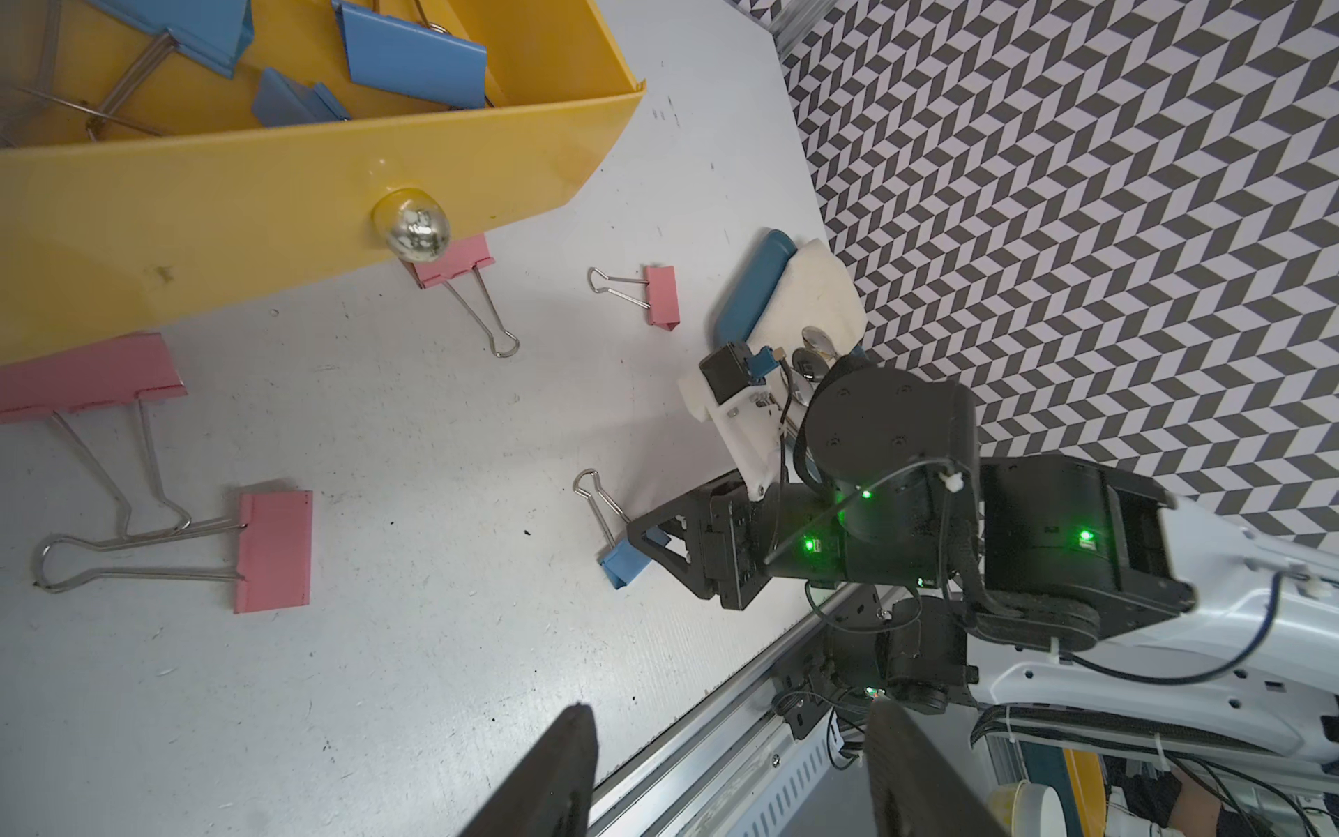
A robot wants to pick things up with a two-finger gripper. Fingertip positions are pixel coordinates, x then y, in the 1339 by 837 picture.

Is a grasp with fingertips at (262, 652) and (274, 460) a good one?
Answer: Yes

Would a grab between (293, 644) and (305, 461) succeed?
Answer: Yes

